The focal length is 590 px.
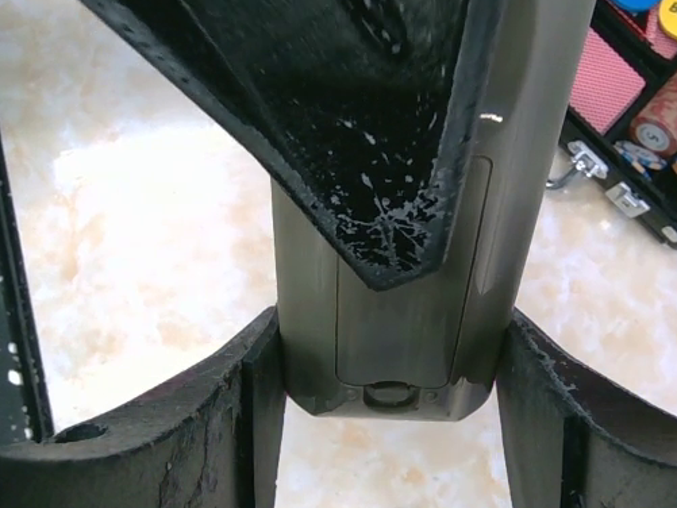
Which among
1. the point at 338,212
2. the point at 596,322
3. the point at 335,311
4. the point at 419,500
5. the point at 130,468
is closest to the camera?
the point at 130,468

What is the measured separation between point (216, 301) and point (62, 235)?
10.9 centimetres

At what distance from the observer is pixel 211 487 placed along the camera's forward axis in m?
0.087

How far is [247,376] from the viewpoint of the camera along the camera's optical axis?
0.106 meters

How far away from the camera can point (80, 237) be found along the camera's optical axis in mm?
408

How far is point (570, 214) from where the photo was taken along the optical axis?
430 mm

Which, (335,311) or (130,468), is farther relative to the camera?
(335,311)

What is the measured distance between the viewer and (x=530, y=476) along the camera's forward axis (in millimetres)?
107

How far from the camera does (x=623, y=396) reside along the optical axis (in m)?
0.087

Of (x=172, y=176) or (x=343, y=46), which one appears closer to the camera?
(x=343, y=46)

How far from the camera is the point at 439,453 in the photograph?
0.395 meters

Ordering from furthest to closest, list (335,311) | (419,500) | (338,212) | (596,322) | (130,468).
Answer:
(596,322), (419,500), (335,311), (338,212), (130,468)

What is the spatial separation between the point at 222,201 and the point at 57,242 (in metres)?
0.108

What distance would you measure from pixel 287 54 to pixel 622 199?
1.284ft

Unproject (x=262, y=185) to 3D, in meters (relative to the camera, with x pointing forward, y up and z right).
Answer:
(0.421, 0.048, -0.052)

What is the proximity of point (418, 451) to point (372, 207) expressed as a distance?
13.61 inches

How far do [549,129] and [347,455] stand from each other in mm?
339

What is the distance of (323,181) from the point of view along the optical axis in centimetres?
8.0

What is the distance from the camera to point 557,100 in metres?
0.089

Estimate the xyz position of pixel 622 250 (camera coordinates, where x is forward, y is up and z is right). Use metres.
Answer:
(0.427, 0.002, 0.219)

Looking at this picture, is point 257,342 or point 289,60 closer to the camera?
point 289,60

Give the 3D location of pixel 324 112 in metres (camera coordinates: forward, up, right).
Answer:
(0.074, 0.018, -0.002)
